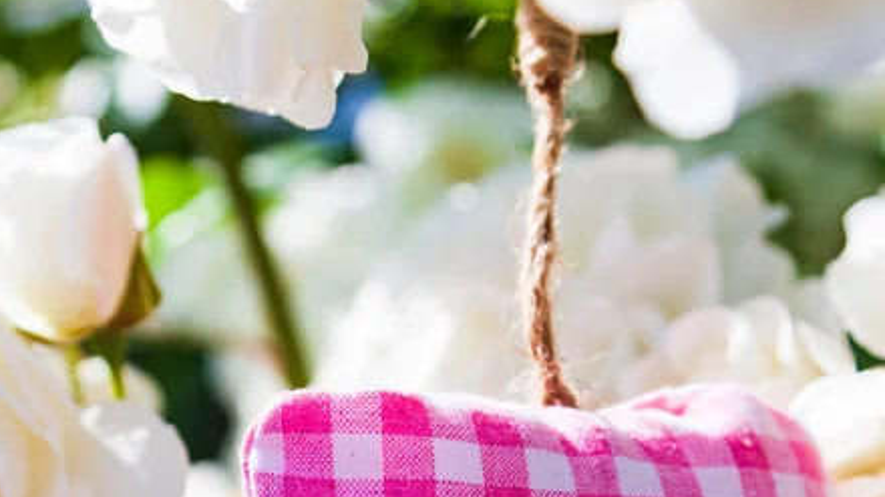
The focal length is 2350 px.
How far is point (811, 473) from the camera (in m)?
0.332
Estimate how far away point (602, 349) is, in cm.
37.8
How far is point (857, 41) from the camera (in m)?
0.297
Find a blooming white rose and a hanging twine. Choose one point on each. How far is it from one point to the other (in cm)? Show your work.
Blooming white rose: at (612, 288), depth ≈ 38.8 cm
Hanging twine: at (550, 151), depth ≈ 32.0 cm
Difference across the image ≈ 2.1 cm
Depth difference = 38.8 − 32.0 = 6.8 cm
Distance = √(difference across the image² + depth difference²) = √(2.1² + 6.8²) = 7.1 cm
